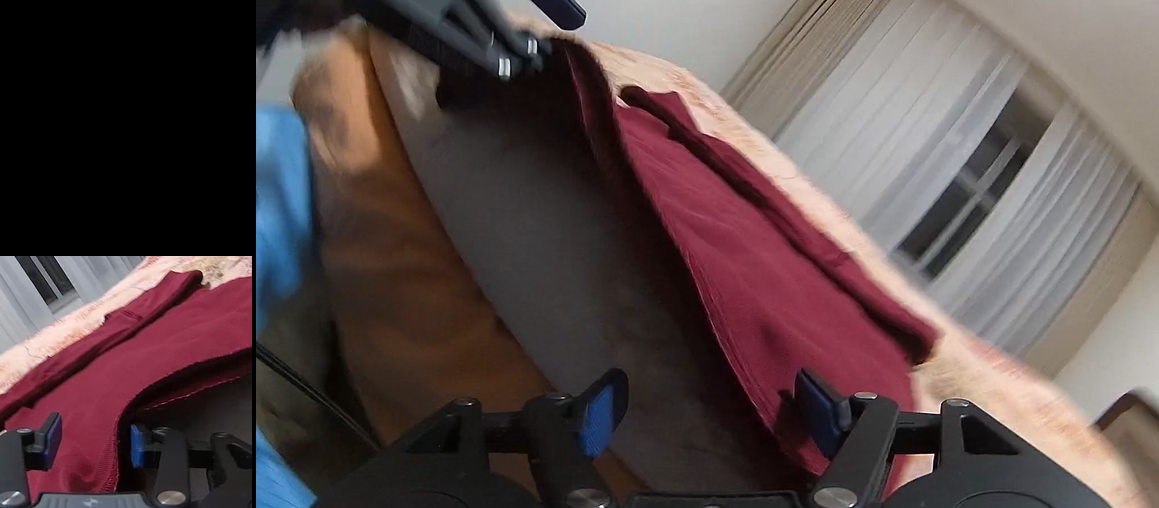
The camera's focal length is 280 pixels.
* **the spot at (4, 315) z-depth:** 2542 mm.
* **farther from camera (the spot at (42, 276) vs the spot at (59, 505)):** The spot at (42, 276).
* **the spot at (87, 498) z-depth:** 64 mm.
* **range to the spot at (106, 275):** 2832 mm.
